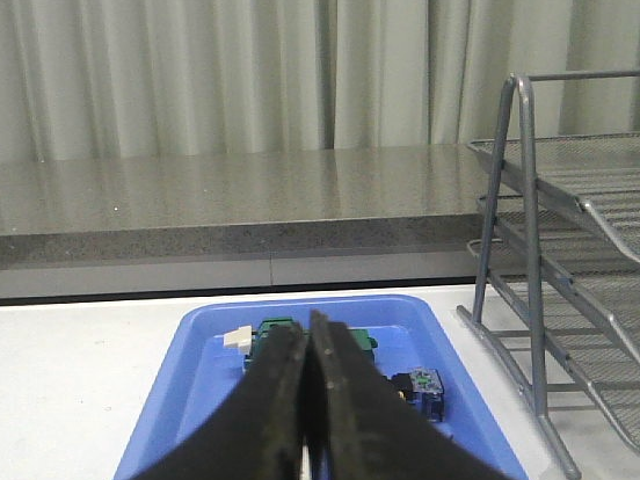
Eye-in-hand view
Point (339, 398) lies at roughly 8.4 cm from the camera.
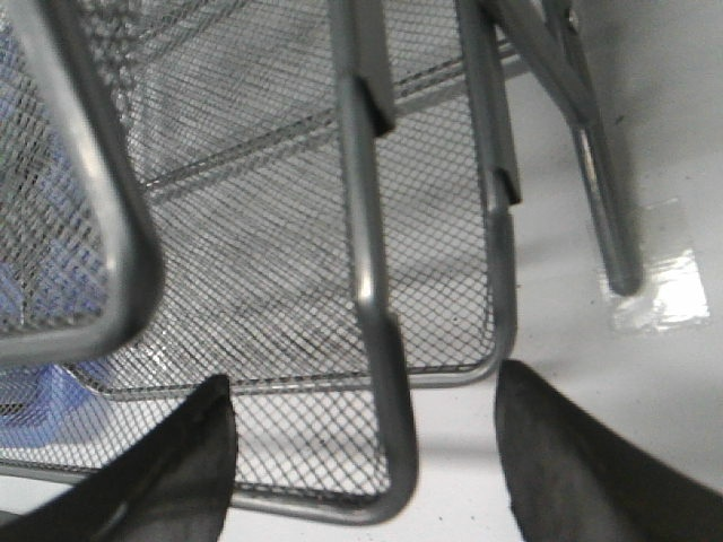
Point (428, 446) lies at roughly 22.9 cm from the camera.
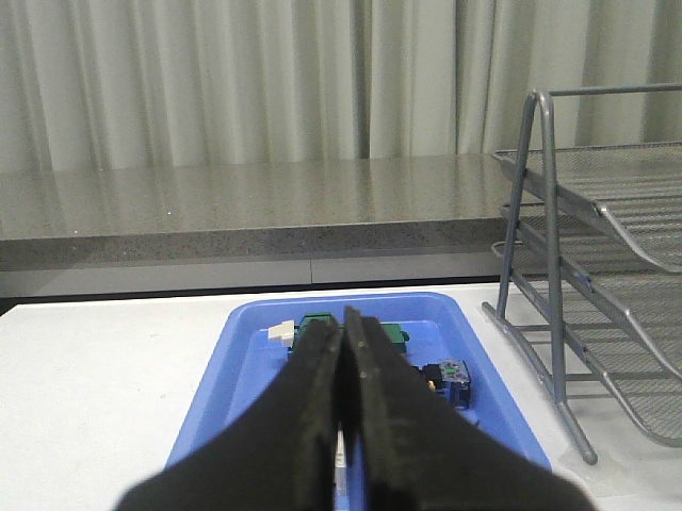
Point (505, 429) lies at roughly 40.1 cm from the camera.
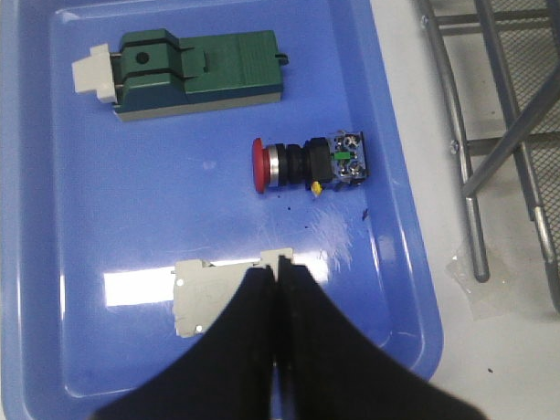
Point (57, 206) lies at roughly 31.3 cm from the camera.
